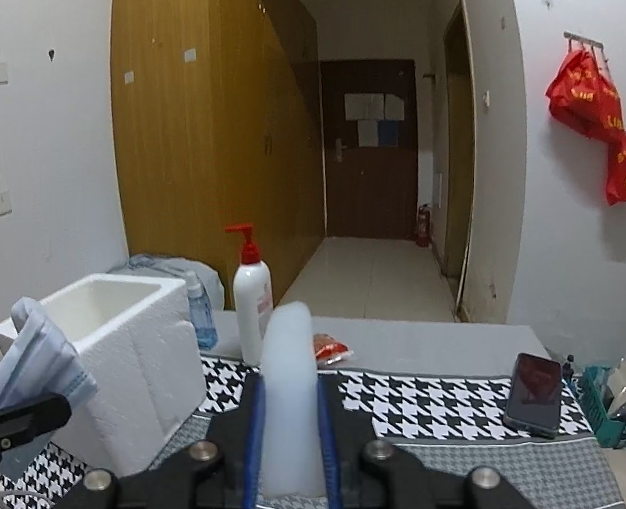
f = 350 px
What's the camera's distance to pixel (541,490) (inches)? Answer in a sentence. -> Looking through the camera, pixel (541,490) is about 9.4 inches away.
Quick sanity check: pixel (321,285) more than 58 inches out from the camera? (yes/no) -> yes
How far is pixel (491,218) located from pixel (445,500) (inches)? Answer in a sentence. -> As the crow flies, pixel (491,218) to pixel (445,500) is 70.1 inches.
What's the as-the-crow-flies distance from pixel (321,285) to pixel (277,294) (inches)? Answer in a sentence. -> The actual distance between pixel (321,285) and pixel (277,294) is close to 18.6 inches.
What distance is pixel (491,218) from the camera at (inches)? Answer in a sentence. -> From the lens, pixel (491,218) is about 62.9 inches away.
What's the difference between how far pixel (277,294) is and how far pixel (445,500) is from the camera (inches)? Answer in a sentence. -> From the camera, pixel (277,294) is more distant than pixel (445,500) by 93.2 inches.
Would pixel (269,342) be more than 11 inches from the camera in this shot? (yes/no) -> no
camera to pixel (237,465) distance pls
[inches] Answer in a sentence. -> The camera is separated from pixel (237,465) by 2.7 inches.
